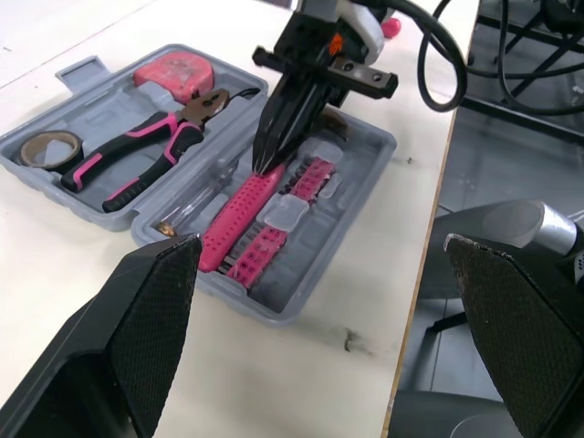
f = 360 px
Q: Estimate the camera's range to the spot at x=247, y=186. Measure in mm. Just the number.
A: 255
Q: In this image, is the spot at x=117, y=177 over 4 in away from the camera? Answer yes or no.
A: Yes.
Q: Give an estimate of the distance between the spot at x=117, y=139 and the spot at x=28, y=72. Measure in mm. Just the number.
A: 147
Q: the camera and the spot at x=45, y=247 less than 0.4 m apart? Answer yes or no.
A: Yes.
